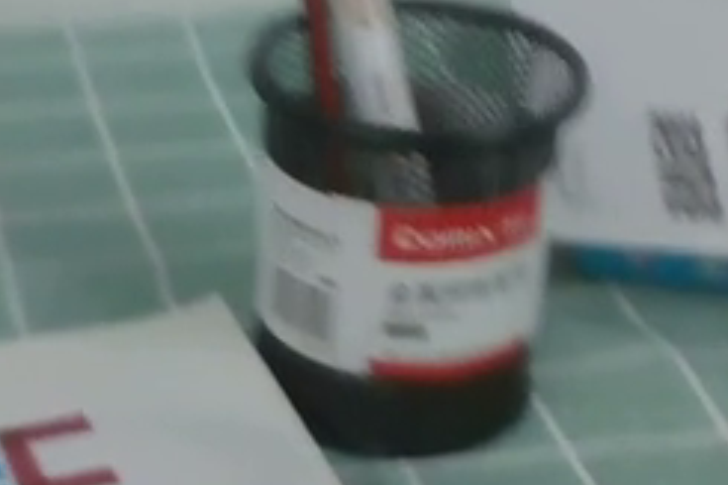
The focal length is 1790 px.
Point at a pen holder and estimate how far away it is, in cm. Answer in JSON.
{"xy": [399, 236], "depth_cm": 47.2}
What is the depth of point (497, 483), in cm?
50.2
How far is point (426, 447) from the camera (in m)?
0.506
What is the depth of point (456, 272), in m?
0.479
